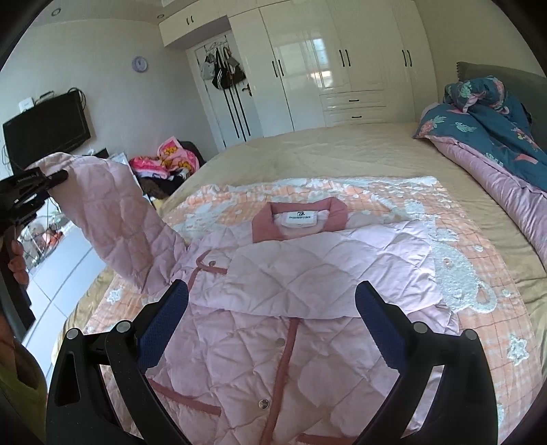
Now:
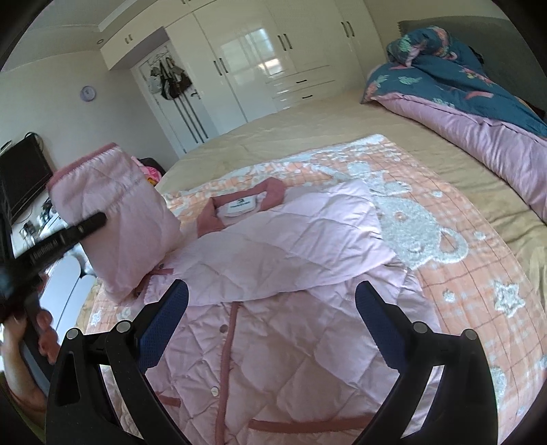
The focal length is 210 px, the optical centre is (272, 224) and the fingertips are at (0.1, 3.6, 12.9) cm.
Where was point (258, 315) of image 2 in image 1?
[319, 335]
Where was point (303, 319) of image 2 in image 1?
[364, 344]
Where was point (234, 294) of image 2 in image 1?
[299, 310]
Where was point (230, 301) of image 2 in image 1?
[290, 316]
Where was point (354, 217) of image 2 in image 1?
[417, 258]
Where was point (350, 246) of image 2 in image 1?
[413, 285]
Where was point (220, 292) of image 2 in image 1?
[284, 305]
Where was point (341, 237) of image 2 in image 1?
[406, 275]
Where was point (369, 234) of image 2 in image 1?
[428, 276]
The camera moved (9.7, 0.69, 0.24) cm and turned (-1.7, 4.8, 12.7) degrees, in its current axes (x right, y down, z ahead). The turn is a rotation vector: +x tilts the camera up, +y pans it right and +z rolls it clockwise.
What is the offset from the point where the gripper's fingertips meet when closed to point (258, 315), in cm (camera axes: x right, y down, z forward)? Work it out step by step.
Same point in image 1: (319, 335)
Lens distortion: too large to triangulate
Estimated depth ≈ 27.4 cm
Right of the camera ≈ -2.0 cm
Down from the camera ≈ 12.7 cm
From the fingertips = (right, down, depth) − fingertips = (-2.0, 12.7, 27.4) − (0.1, 3.6, 12.9) = (-2.1, 9.1, 14.5) cm
Is that point where the fingertips would close? no
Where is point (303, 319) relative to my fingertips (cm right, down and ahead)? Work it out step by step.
Same point in image 1: (364, 344)
Lens distortion: too large to triangulate
Estimated depth ≈ 24.5 cm
Right of the camera ≈ 3.9 cm
Down from the camera ≈ 11.9 cm
From the fingertips = (right, down, depth) − fingertips = (3.9, 11.9, 24.5) − (0.1, 3.6, 12.9) = (3.8, 8.3, 11.6) cm
Is that point where the fingertips would close? no
